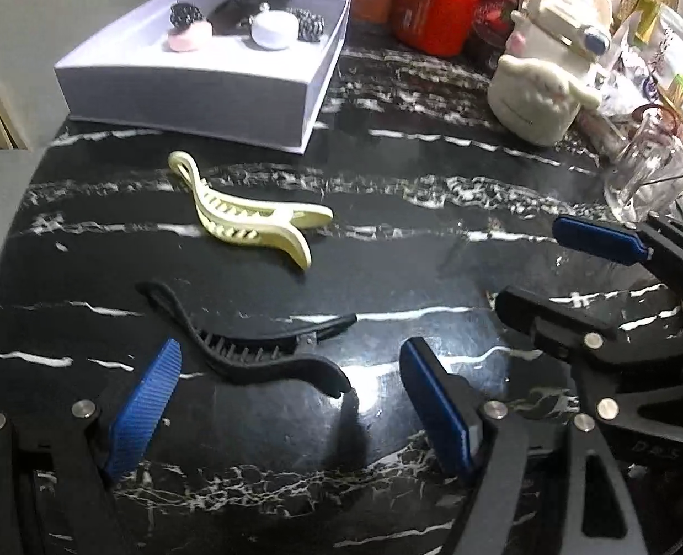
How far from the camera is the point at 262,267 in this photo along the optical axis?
0.18 metres

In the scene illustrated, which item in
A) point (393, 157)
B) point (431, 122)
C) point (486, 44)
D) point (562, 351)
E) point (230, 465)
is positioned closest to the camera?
point (562, 351)

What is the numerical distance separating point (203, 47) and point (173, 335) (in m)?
0.31

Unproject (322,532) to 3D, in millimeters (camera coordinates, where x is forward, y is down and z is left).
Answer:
(127, 121, 4)

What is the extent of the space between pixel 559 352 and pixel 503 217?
159mm

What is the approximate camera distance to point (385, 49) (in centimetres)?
34.7

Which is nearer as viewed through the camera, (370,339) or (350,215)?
(370,339)

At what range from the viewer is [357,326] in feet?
0.59

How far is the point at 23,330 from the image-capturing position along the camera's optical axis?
13.2cm

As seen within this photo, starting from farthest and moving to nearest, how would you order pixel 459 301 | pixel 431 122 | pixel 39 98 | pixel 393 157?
pixel 39 98
pixel 431 122
pixel 393 157
pixel 459 301

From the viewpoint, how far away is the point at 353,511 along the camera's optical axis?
0.13 meters

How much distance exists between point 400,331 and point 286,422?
0.08 meters

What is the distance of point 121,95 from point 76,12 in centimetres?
48.3

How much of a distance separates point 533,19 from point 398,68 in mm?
168

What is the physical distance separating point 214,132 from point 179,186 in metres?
0.06

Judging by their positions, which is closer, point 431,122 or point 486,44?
point 431,122

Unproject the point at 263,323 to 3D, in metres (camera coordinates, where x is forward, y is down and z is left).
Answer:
(0.169, 0.024, 0.039)

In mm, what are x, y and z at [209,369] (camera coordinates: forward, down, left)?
(153, 46, 63)

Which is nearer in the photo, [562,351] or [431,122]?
[562,351]

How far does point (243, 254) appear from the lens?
0.607ft

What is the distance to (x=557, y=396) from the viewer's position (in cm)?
17.9

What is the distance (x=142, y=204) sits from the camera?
0.19m

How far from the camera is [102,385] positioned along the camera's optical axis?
0.13m
